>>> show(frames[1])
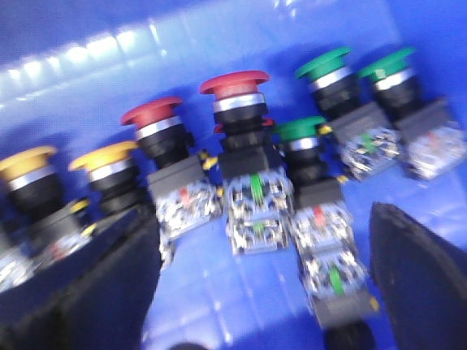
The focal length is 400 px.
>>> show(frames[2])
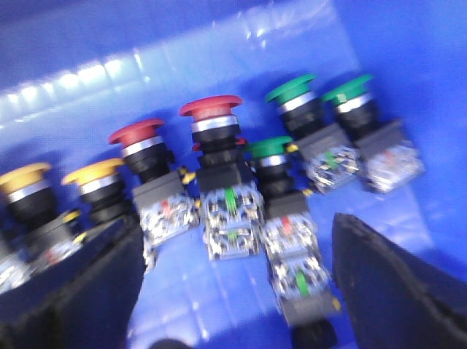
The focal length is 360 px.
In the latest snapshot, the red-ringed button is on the left.
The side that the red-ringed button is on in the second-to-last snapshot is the left.
